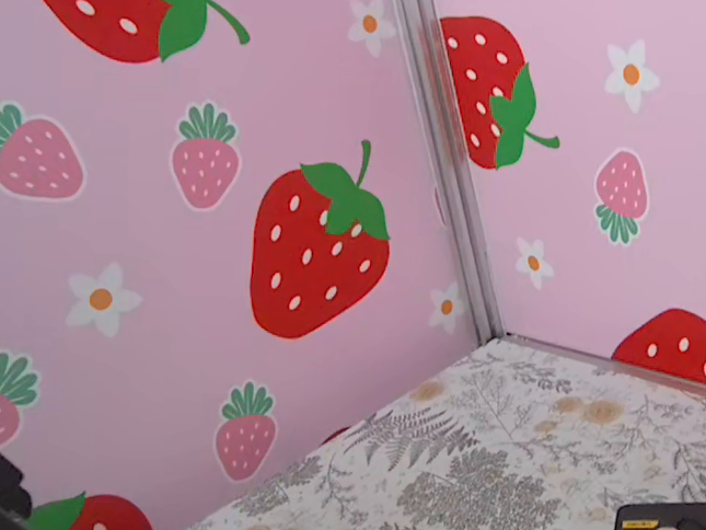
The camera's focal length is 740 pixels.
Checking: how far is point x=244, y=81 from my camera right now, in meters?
0.793

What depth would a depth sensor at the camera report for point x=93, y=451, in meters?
0.756

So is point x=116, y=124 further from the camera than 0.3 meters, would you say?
yes

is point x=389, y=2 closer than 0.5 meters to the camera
no

